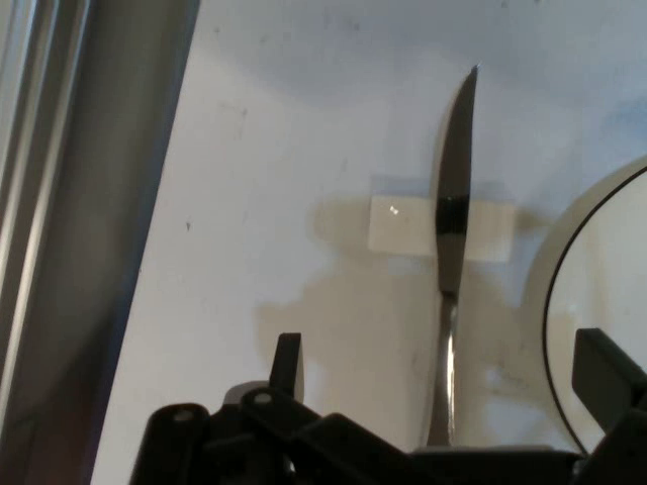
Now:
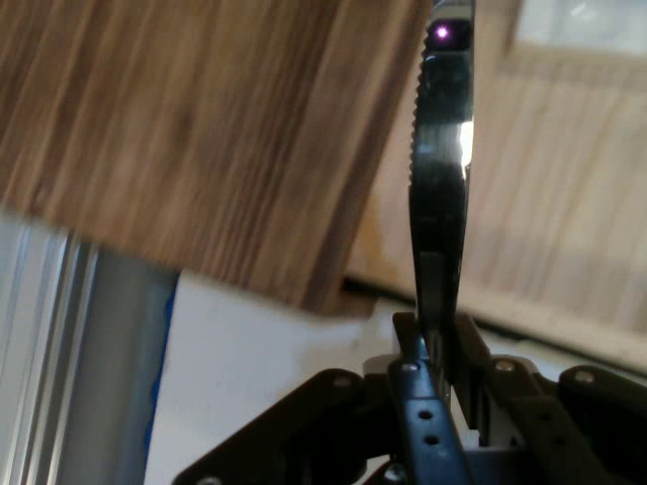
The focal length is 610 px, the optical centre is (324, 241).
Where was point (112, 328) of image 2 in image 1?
out of view
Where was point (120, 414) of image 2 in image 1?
[136, 57]
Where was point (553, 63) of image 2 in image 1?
out of view
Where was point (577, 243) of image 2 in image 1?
out of view
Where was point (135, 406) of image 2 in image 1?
[157, 47]
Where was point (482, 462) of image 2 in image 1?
on the gripper
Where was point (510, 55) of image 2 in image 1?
out of view
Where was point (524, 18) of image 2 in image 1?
out of view
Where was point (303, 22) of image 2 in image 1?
out of view
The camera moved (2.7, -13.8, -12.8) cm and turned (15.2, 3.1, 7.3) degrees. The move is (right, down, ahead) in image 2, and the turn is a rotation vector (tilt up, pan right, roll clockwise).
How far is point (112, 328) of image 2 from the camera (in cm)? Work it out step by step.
Same point in image 1: out of view, so can't triangulate
Estimated depth ≈ 52.5 cm
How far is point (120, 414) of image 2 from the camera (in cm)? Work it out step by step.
Same point in image 1: (136, 57)
Lens distortion: small
With the camera's turn undone = (136, 57) rotated by (-15.2, -3.1, -7.3) degrees = (96, 249)
Disparity in y = 249 − 414 = -165 px
Pixels from centre = 249 − 241 = 8 px
Depth = (focal length × move down − pixels from centre × move ahead) / disparity = (610 × (-13.8) − 8 × (-12.8)) / (-165) = (-8418 − (-102.4)) / (-165) = -8315.6 / (-165) = 50.4 cm
